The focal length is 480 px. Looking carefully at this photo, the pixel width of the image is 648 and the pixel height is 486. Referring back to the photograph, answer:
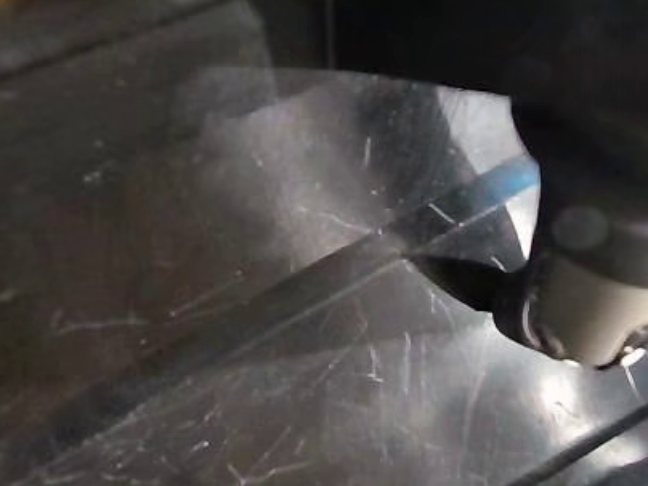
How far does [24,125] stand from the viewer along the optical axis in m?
0.067

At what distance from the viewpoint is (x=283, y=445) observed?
0.327 ft

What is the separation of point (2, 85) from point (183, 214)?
28 mm

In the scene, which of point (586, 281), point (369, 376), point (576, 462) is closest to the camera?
point (586, 281)

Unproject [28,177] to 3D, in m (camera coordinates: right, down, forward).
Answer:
(-0.041, -0.009, 0.070)

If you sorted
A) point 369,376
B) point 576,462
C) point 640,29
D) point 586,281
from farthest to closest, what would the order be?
1. point 576,462
2. point 369,376
3. point 586,281
4. point 640,29

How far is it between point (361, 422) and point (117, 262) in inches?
2.32

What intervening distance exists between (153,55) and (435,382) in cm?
8.4

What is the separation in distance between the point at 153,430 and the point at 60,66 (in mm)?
62

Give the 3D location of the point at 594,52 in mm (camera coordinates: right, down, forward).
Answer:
(25, -18, 43)

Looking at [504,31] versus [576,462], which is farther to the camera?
[576,462]

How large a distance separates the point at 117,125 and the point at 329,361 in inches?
2.25

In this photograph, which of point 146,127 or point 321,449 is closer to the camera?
point 146,127

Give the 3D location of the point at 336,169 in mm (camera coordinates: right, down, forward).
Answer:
(2, -13, 82)

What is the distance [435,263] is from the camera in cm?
9.8

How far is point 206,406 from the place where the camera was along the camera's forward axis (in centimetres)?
9.2

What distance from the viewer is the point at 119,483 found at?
0.091 m

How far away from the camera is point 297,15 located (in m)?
0.067

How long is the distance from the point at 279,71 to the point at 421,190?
0.114 ft

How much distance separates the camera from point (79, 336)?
8.1 cm

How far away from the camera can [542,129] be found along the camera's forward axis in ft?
0.169

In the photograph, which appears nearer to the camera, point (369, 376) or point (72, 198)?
point (72, 198)

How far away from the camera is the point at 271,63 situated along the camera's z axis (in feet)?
0.235
